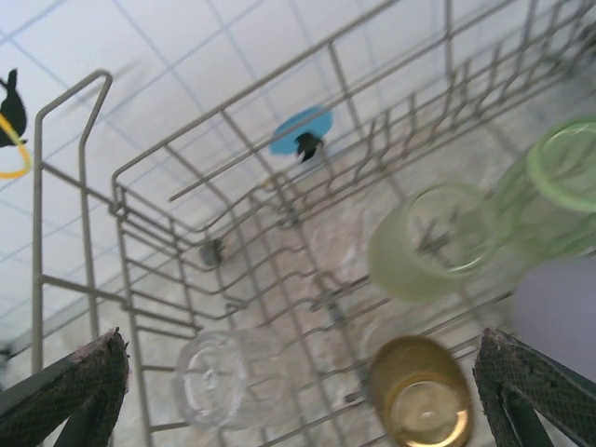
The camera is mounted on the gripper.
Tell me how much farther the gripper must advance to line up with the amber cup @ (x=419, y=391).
7.7 centimetres
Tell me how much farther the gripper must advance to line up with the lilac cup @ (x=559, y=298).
11.3 centimetres
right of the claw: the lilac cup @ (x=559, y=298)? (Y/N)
Y
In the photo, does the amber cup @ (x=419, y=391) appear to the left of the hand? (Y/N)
N
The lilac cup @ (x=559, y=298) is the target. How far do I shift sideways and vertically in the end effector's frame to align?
16.5 centimetres right, 7.4 centimetres down
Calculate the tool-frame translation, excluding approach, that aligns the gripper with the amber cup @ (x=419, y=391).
7.1 centimetres right, 11.4 centimetres down
